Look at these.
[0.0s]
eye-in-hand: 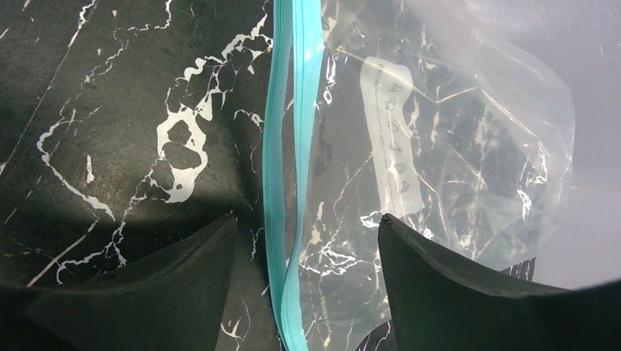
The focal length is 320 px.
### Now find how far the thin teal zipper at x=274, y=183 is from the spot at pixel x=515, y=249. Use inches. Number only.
16.0

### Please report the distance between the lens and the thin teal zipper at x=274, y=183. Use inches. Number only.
6.4

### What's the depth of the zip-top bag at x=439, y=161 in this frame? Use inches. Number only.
11.3

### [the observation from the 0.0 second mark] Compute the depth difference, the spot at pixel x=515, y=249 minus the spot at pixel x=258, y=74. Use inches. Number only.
10.2

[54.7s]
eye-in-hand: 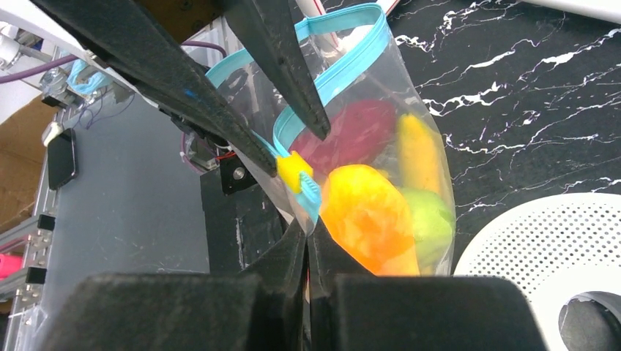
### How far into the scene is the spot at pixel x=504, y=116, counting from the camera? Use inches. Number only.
13.9

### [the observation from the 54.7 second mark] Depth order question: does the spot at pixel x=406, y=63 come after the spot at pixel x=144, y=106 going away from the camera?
No

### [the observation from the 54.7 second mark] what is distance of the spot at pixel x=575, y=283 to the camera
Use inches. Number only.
8.9

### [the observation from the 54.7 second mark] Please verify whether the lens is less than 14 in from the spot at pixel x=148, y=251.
No

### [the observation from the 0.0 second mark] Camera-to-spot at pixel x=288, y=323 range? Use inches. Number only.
6.8

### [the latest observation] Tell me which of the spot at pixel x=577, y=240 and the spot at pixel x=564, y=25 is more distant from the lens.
spot at pixel x=564, y=25

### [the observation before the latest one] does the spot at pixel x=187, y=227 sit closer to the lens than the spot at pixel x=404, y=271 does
No

